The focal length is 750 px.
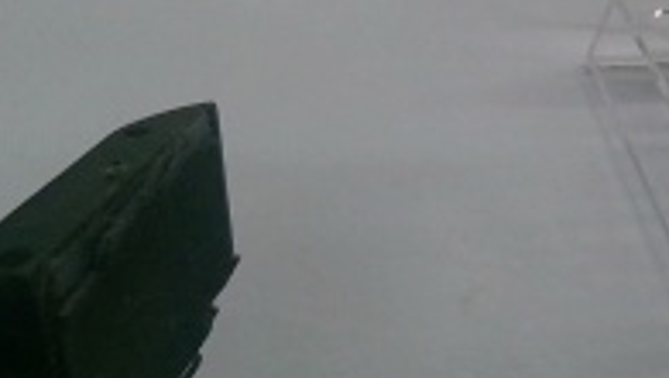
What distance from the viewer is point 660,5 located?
26.4 centimetres

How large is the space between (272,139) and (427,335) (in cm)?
7.1

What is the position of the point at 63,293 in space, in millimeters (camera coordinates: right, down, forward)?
(-22, 8, 67)

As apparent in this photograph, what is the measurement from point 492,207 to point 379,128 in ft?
0.133

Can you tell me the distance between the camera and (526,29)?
0.818ft

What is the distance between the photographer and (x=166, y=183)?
82 mm

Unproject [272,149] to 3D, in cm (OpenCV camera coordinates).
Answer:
(-1.6, -1.1, 21.1)

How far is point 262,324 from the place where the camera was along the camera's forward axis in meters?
0.179

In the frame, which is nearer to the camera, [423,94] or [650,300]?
[650,300]

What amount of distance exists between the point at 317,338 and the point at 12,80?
0.114 m

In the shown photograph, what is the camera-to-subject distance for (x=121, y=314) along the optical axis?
7.5 cm

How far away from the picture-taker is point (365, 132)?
8.51 inches

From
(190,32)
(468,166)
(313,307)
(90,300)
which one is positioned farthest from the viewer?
(190,32)

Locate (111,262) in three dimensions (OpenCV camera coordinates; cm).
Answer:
(-1.9, 0.6, 7.2)

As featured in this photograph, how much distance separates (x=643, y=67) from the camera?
240 mm

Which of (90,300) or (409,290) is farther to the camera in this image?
(409,290)

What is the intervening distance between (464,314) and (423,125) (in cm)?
6.2

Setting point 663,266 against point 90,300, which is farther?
point 663,266

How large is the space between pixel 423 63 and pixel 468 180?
48 millimetres

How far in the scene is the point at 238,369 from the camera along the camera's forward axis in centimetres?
17.3

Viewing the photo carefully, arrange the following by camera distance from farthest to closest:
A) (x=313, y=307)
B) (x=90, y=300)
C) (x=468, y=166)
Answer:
1. (x=468, y=166)
2. (x=313, y=307)
3. (x=90, y=300)

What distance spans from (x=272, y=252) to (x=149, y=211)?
11.3 cm

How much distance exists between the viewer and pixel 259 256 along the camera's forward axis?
0.190 meters
